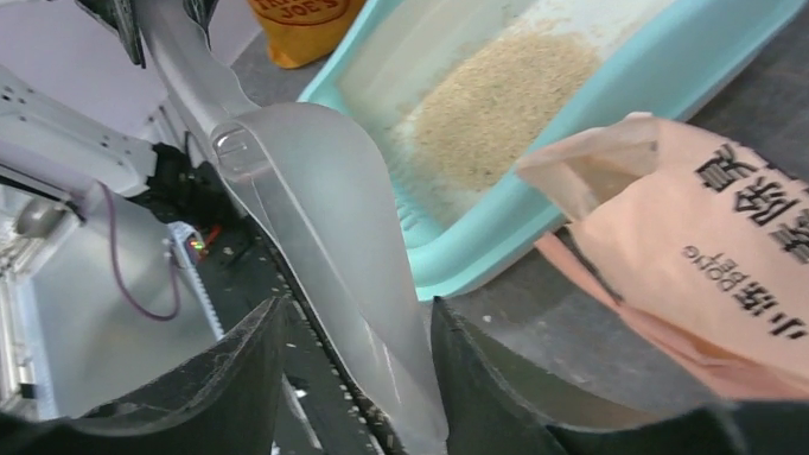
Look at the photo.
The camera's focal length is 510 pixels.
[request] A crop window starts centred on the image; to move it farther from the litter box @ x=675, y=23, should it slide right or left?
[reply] Left.
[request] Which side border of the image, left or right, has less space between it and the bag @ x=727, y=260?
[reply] Right.
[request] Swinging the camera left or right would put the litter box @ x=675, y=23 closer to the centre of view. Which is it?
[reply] Right.
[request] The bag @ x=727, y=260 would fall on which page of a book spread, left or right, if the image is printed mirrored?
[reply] Left.
